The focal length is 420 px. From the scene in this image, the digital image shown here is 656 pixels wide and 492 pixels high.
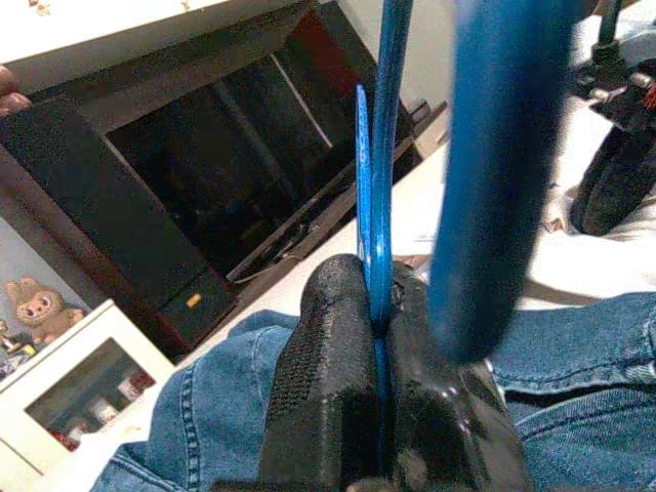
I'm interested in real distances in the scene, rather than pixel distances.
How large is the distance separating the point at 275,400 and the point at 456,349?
0.03m

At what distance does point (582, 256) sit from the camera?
0.799 feet

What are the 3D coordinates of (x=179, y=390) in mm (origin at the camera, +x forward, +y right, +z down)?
(241, -88, 83)

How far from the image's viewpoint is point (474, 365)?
0.212 ft

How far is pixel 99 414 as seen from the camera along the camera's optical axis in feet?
3.77

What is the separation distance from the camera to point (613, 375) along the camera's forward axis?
0.473ft

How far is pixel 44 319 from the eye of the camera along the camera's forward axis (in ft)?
4.36

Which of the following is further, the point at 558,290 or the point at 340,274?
the point at 558,290

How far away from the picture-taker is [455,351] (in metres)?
0.06

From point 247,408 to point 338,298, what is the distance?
16.9 cm

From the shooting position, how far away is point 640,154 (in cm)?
24.7

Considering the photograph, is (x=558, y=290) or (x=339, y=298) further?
(x=558, y=290)

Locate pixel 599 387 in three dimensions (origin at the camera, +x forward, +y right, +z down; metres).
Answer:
(0.148, 0.095, 0.050)

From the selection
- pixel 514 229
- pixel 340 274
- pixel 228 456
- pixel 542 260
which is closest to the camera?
pixel 514 229

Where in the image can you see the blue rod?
(381, 204)

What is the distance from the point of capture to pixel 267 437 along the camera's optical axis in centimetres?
6.1

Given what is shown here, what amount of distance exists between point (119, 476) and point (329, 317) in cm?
20.2

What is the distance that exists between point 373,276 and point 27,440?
1270mm
